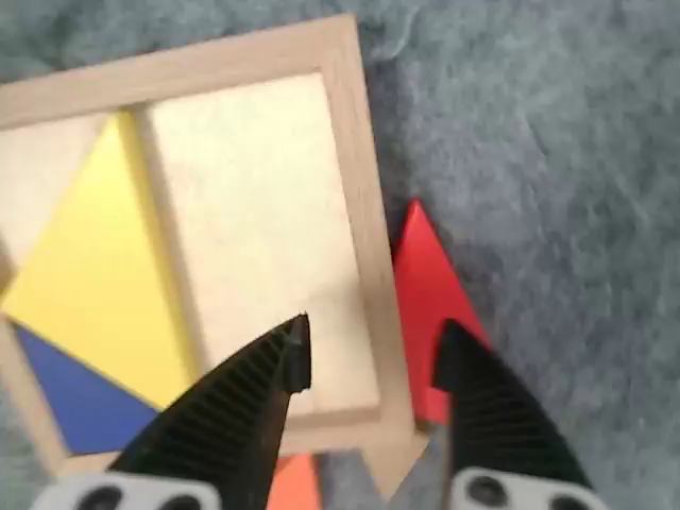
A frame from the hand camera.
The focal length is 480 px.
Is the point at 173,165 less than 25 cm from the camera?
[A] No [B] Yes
B

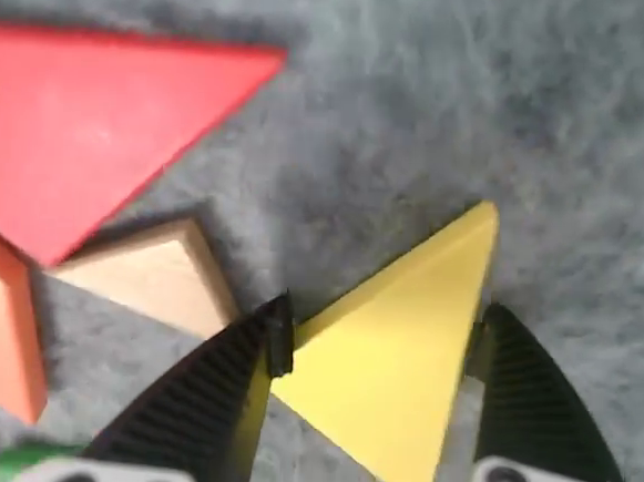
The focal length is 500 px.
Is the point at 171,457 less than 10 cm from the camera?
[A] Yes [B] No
A

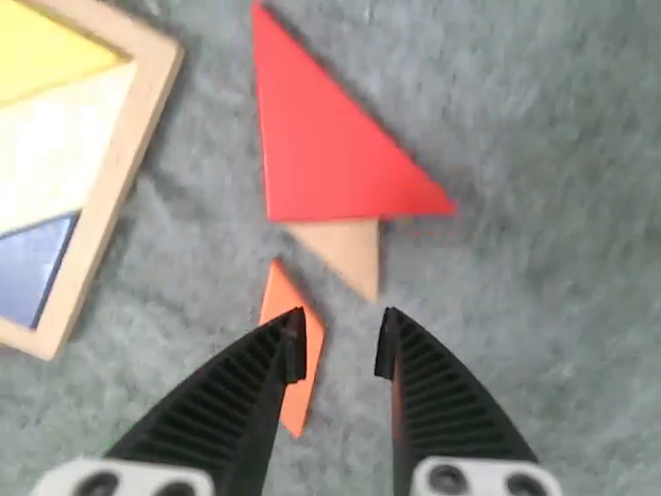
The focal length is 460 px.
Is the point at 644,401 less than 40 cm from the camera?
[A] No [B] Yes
B

